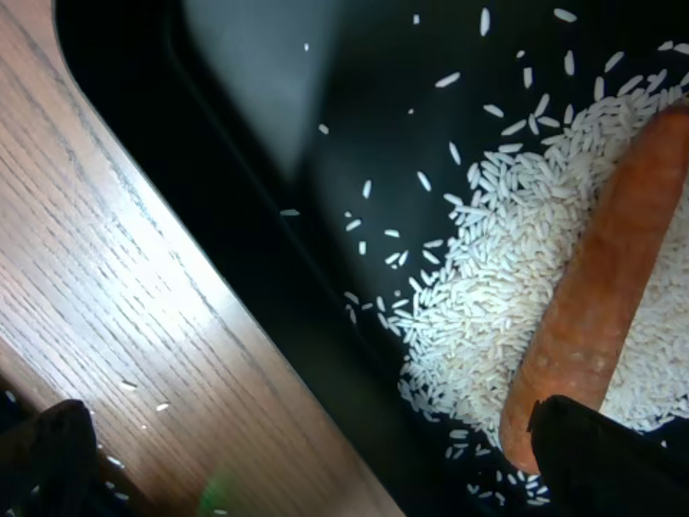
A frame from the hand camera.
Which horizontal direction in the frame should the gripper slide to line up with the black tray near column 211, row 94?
left

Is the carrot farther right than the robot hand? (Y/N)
Y

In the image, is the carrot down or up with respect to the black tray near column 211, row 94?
down

